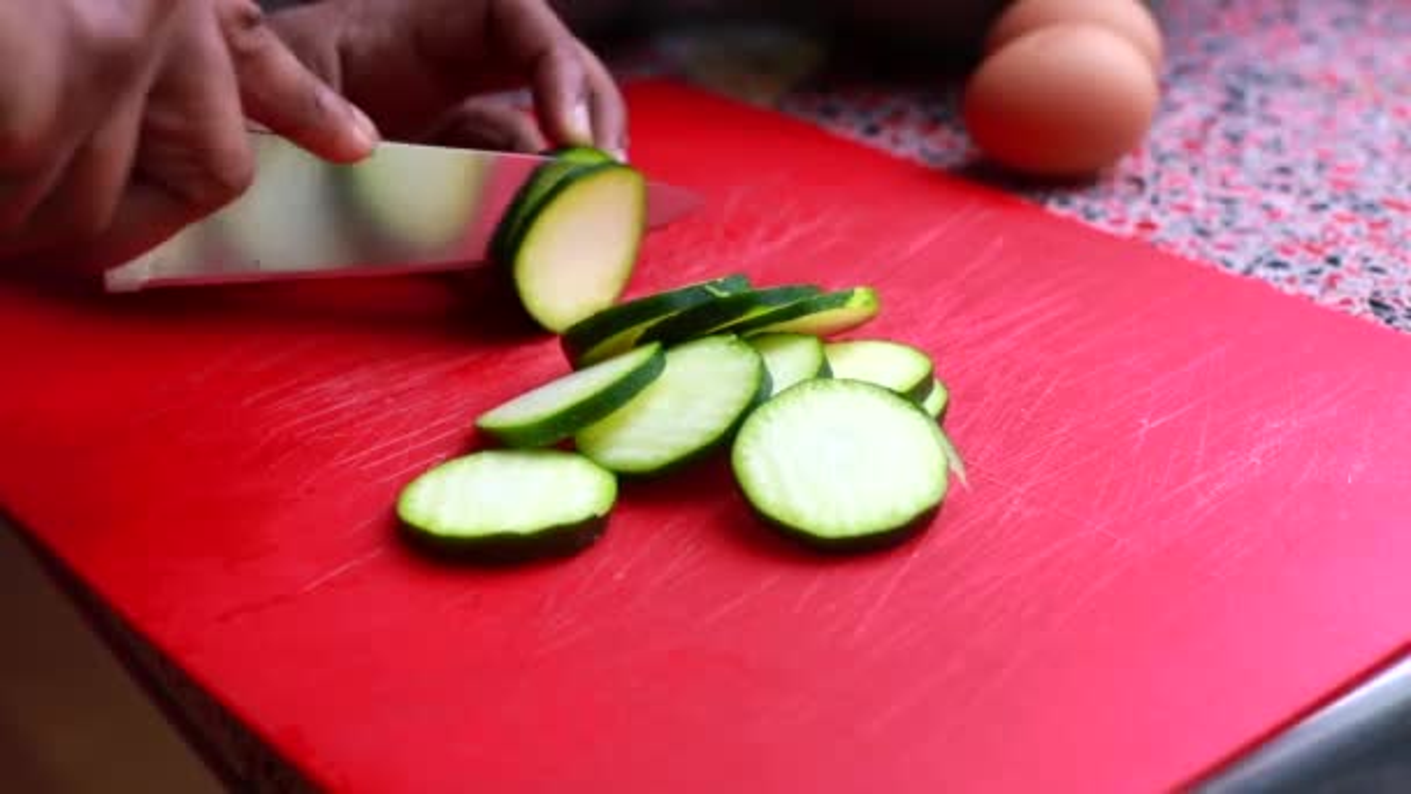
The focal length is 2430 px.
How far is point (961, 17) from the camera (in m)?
0.814
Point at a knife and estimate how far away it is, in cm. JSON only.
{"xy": [356, 219], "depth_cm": 63.9}
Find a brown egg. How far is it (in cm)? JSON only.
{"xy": [1061, 100], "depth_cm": 71.0}
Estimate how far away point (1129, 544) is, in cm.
53.7
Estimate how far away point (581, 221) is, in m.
0.634
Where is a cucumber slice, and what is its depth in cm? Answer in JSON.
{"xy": [509, 504], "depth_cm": 53.7}
